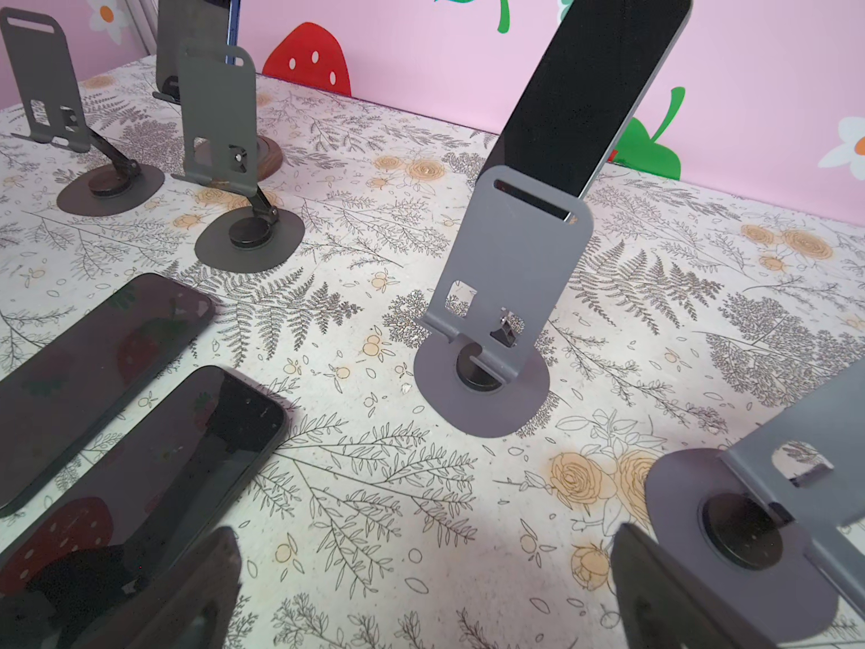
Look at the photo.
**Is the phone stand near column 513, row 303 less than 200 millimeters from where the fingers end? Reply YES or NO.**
YES

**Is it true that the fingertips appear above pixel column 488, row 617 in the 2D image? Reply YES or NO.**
YES.

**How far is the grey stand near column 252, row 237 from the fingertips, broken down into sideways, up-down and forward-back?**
Head 136 millimeters left, 11 millimeters up and 248 millimeters forward.

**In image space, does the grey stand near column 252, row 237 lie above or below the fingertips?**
In the image, the grey stand near column 252, row 237 is above the fingertips.

